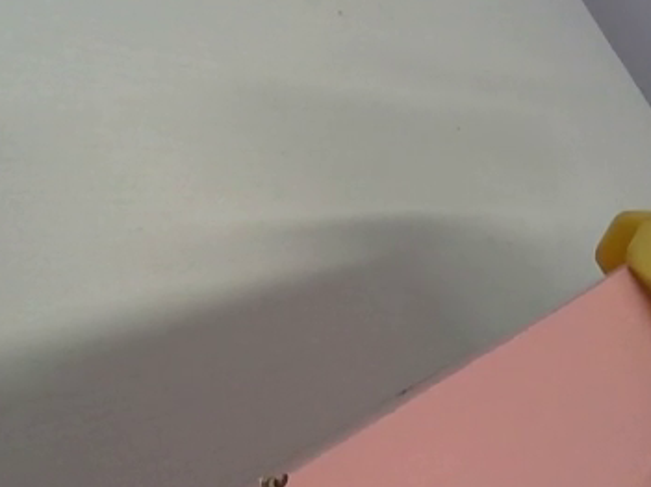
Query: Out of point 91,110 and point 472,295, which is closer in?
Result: point 91,110
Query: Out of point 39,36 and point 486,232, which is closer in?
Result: point 39,36
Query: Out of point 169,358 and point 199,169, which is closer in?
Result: point 169,358
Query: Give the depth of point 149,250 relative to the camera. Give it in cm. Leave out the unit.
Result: 22
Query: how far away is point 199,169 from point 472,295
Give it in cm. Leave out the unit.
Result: 13
